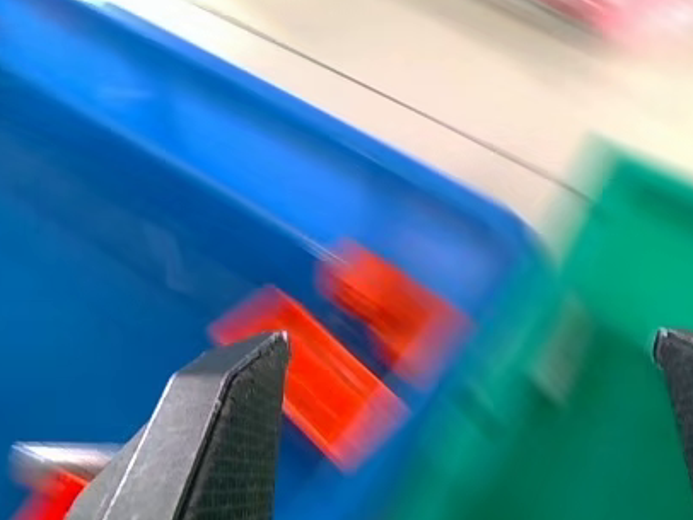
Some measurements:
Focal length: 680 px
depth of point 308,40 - 34 cm
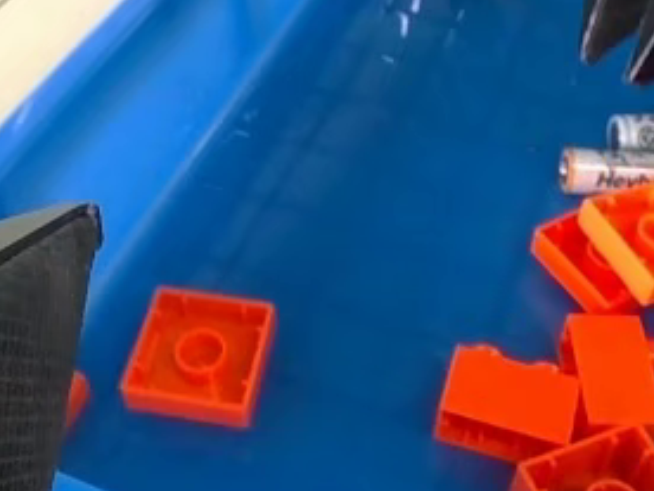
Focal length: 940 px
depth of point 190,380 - 21 cm
